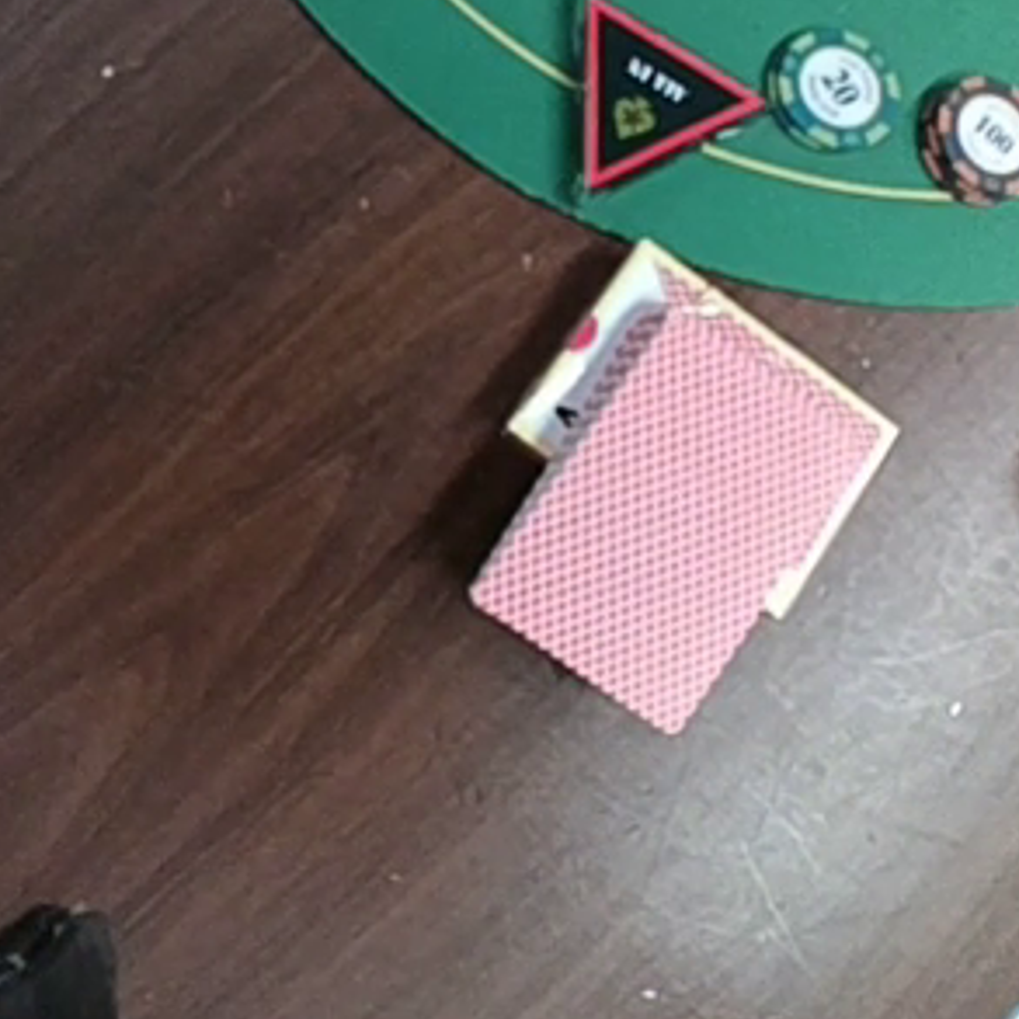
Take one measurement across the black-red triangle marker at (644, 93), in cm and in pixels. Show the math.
Physical size ≈ 5.0 cm
Opposite edges: (586, 93), (752, 93)
Apparent size = 752 - 586 = 166 px
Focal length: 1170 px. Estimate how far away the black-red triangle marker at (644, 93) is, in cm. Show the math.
Depth = focal length * physical size / apparent size = 1170 * 5.0 / 166 = 35.2 cm
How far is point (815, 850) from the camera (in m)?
0.323
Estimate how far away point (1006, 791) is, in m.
0.334
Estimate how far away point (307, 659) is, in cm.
31.2
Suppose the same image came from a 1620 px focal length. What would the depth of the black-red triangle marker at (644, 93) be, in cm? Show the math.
Depth = focal length * physical size / apparent size = 1620 * 5.0 / 166 = 48.8 cm
